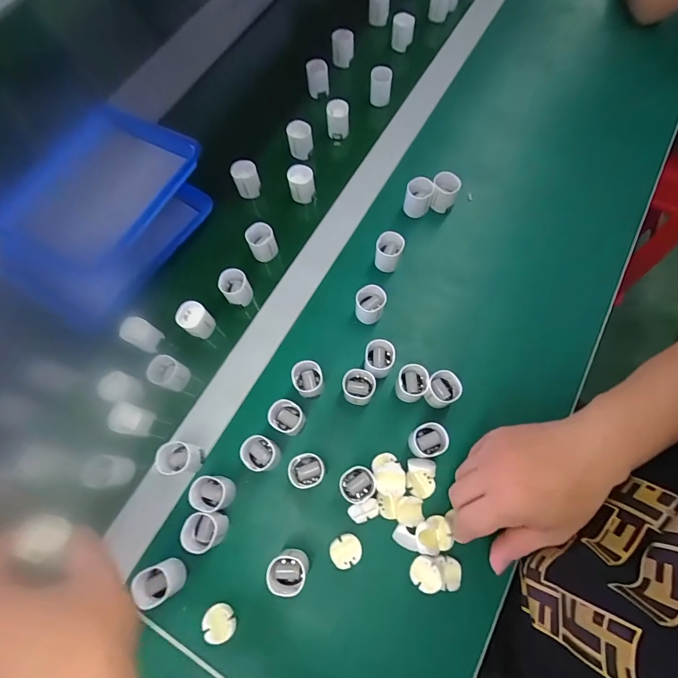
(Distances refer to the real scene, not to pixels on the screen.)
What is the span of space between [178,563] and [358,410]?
0.21 meters

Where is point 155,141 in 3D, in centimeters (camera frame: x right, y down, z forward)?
(-23.3, -25.1, 48.0)

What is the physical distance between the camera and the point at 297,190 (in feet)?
1.52

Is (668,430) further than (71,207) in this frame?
No

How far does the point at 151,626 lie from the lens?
0.32m

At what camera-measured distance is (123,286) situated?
53.5cm

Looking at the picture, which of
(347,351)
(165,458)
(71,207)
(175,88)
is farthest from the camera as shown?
(175,88)

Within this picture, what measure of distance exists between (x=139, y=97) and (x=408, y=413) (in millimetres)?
1416

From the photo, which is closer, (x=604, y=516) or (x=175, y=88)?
(x=604, y=516)

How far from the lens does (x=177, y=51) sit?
3.810 ft

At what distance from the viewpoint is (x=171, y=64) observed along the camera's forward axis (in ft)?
3.82

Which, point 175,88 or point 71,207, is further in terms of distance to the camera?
point 175,88

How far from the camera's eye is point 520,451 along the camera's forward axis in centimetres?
28.4

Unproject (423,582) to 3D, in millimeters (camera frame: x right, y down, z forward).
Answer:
(72, 208, 323)

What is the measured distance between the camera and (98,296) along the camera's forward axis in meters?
0.53

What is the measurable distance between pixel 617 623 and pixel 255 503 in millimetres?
276

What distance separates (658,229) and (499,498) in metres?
1.03

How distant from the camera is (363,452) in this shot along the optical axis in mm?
373

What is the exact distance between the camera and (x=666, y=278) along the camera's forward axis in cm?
133.6

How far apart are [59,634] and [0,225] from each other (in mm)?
509

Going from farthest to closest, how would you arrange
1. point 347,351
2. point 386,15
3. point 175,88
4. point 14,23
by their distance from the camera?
point 175,88 > point 14,23 > point 386,15 > point 347,351

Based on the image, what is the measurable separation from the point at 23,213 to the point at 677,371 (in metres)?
0.74

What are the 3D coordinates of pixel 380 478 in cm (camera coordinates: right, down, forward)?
(3.7, 12.5, 34.0)
